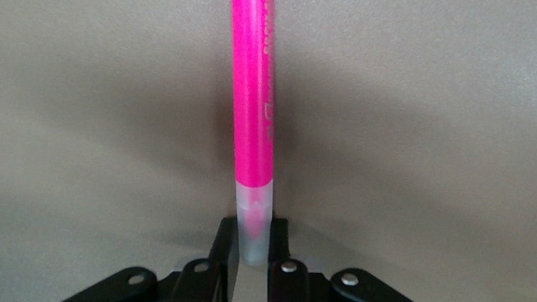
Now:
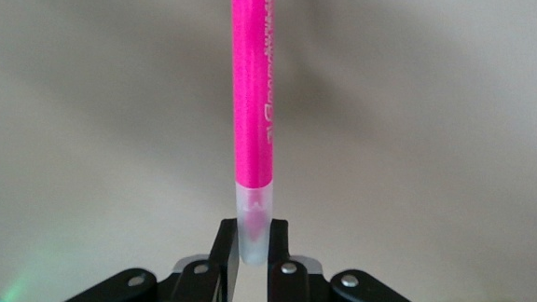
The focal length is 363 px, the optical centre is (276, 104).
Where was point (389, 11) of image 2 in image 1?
out of view
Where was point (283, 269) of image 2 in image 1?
on the gripper
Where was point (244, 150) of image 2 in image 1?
moved
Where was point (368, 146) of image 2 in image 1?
[171, 11]
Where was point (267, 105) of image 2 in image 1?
moved
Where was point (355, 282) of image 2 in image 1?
on the gripper
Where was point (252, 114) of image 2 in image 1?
moved
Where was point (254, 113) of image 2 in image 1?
moved
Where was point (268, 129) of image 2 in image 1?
moved
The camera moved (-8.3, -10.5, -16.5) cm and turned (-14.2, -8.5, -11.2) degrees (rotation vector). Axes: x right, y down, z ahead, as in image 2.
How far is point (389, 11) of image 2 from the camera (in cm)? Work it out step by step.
Same point in image 1: out of view, so can't triangulate
Estimated depth ≈ 23.9 cm
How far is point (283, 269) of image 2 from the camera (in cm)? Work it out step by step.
Same point in image 1: it moves with the camera, so can't triangulate
Estimated depth ≈ 11.6 cm
